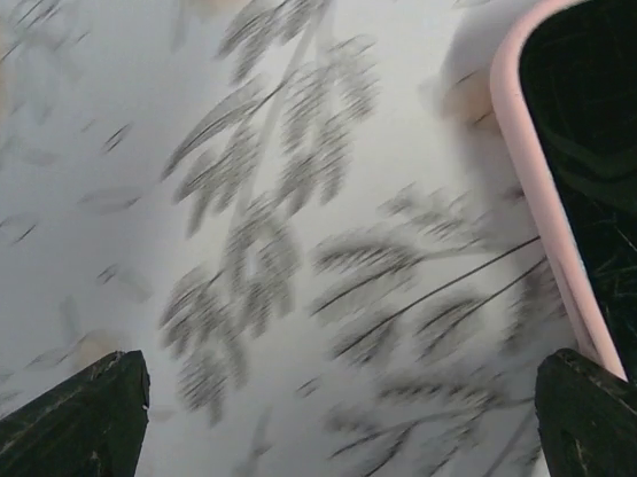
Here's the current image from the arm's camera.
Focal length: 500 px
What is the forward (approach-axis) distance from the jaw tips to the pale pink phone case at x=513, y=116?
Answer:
0.019 m
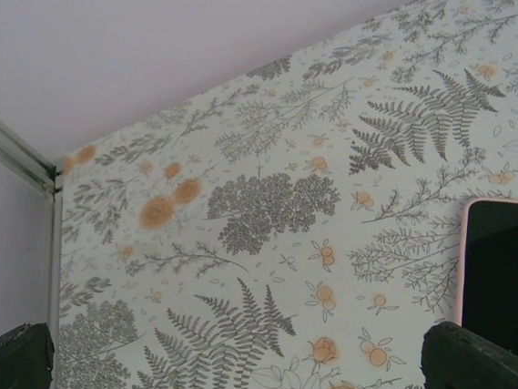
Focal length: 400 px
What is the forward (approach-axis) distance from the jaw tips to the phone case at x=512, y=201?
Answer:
0.201 m
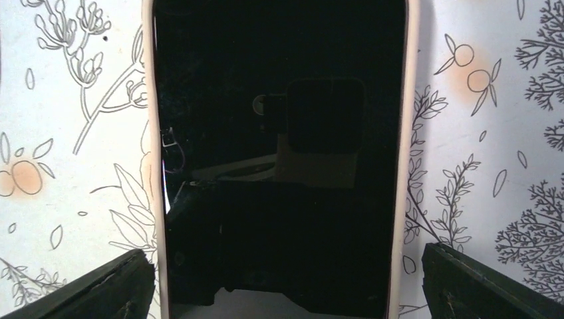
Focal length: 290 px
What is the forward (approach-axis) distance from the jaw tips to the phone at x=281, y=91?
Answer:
0.015 m
